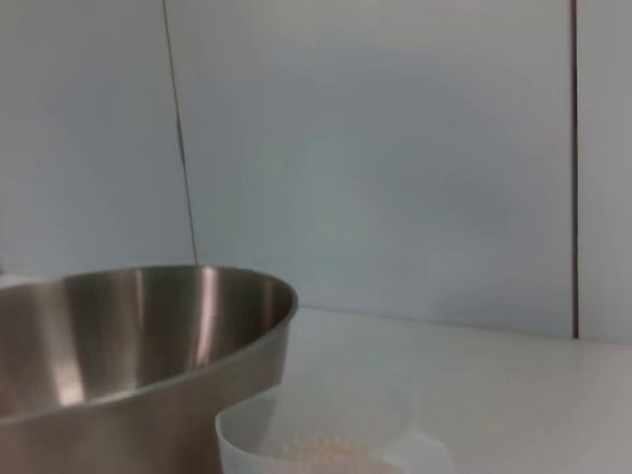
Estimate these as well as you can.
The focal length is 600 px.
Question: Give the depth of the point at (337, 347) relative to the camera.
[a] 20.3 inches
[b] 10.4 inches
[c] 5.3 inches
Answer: [a]

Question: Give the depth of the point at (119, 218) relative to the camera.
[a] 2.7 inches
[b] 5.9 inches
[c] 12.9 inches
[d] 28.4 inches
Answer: [d]

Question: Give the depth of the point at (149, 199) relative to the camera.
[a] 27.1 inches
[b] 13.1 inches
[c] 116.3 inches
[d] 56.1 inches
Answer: [a]

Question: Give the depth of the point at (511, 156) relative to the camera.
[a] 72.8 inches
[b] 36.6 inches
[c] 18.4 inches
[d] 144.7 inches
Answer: [c]

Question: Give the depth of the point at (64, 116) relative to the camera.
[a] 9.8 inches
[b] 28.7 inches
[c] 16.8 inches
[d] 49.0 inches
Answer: [b]

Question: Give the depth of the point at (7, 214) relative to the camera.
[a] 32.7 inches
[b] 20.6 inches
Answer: [a]

